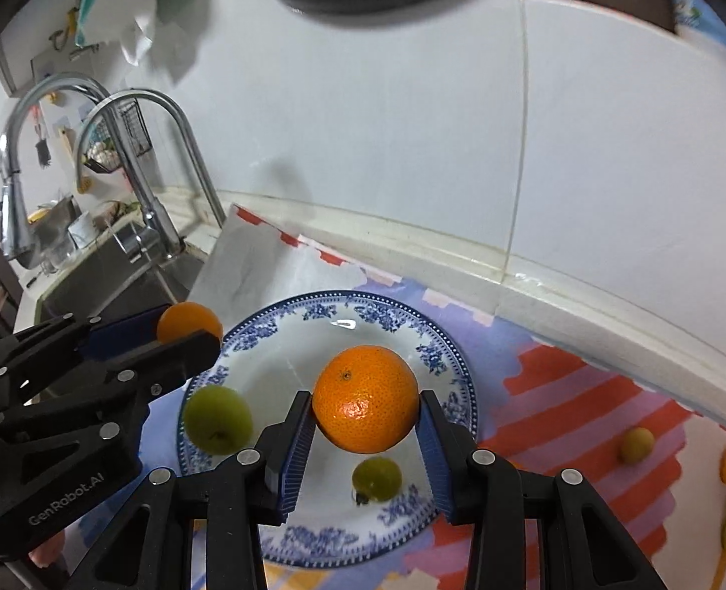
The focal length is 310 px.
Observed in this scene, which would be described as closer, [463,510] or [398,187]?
[463,510]

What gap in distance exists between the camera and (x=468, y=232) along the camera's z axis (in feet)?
0.735

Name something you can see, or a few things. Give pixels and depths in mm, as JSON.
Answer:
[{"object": "plate", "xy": [453, 367], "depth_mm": 205}, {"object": "patterned cloth", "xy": [585, 397], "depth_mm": 174}]

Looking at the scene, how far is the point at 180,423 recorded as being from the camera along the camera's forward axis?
7.52 inches

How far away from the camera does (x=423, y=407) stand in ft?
0.344

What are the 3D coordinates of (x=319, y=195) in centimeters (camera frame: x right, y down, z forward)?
(-4.4, -10.1, 30.0)

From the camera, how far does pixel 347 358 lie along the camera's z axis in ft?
0.369

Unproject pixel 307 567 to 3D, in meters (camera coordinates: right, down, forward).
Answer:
(-0.031, 0.148, 0.117)

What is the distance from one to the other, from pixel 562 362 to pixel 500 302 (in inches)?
2.73

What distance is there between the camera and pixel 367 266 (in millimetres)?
282

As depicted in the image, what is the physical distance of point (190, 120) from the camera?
0.344 meters

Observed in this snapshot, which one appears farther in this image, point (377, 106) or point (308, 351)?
point (308, 351)

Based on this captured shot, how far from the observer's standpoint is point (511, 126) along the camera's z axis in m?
0.151

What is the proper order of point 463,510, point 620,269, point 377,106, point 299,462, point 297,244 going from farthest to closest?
point 297,244, point 377,106, point 620,269, point 299,462, point 463,510

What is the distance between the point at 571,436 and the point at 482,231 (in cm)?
16.3

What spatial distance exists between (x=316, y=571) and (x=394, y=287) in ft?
0.745

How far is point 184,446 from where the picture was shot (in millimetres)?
179

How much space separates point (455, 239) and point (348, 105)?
0.137 metres
